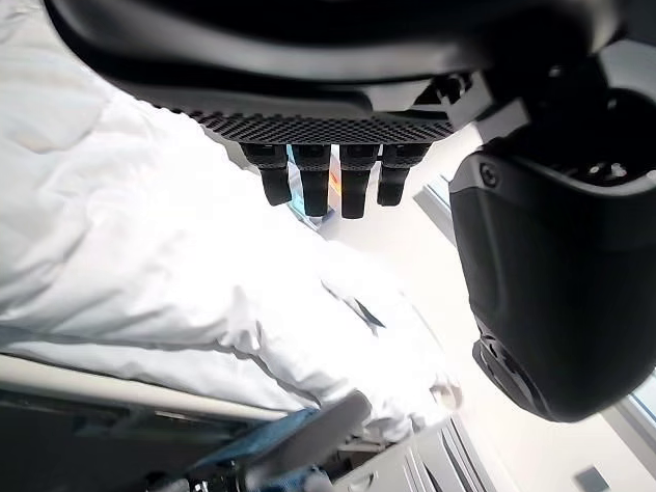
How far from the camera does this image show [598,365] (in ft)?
0.208

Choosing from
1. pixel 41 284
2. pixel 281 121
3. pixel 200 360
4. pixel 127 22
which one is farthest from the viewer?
pixel 200 360

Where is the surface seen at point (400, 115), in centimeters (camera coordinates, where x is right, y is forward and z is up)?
(1.5, 6.7, 2.8)

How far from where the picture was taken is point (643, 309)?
0.059m

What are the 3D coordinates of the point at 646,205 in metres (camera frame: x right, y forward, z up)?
(0.055, 0.052, 0.007)

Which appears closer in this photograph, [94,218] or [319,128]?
[319,128]

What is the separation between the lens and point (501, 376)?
0.090 m

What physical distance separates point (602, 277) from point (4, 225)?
0.914 feet

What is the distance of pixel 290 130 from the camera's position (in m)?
0.076

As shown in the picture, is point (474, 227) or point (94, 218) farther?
point (94, 218)

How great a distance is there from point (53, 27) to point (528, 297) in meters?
0.096

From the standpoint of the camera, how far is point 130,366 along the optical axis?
0.827ft

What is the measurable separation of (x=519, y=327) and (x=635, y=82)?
53mm

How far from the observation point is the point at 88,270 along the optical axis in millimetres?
223

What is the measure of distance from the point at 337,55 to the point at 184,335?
0.274 meters

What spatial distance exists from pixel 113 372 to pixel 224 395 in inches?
4.19

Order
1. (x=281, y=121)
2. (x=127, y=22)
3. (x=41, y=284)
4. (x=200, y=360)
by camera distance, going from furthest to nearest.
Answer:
(x=200, y=360) → (x=41, y=284) → (x=281, y=121) → (x=127, y=22)

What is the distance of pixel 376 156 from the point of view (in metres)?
0.124

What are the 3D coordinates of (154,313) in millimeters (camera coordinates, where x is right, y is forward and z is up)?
(-134, 250, -53)

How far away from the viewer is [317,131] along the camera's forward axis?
7.7cm

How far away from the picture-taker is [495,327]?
0.269 feet

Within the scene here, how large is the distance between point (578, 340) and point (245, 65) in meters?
0.084

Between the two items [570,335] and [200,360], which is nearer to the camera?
[570,335]
